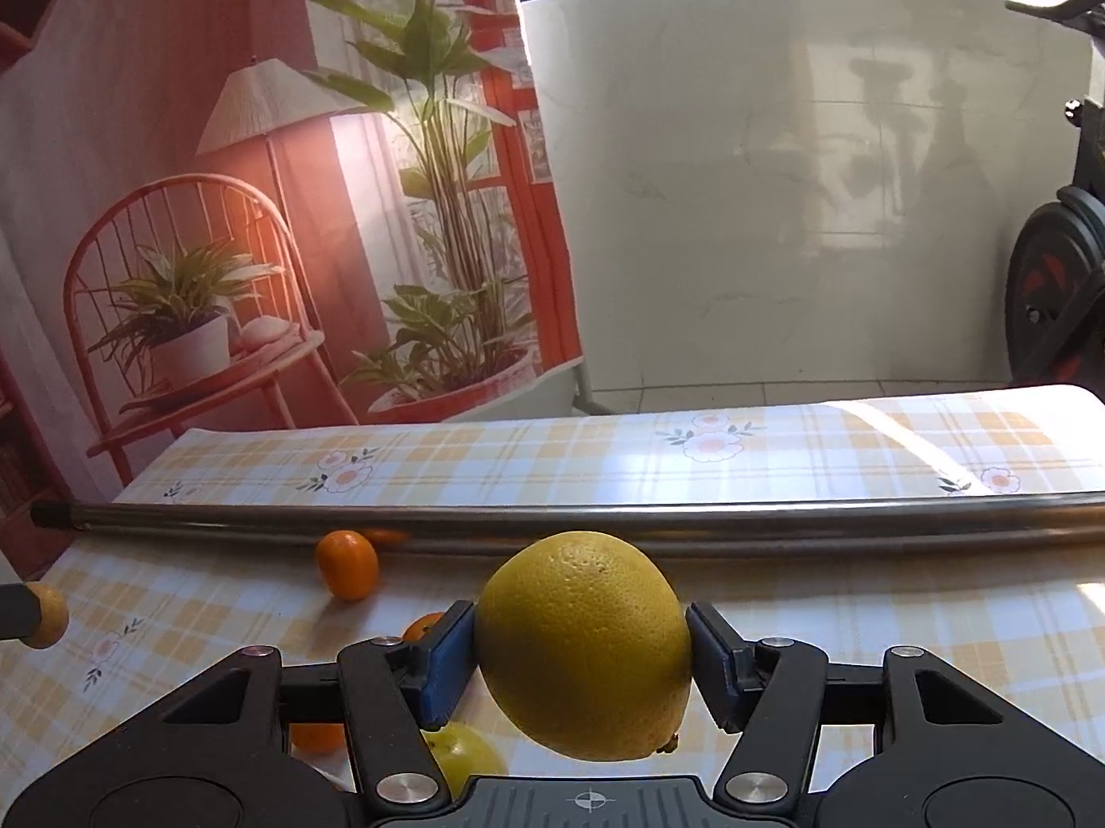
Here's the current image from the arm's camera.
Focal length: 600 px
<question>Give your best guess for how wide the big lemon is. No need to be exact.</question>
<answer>about 5 cm</answer>
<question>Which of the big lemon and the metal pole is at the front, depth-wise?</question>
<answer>the big lemon</answer>
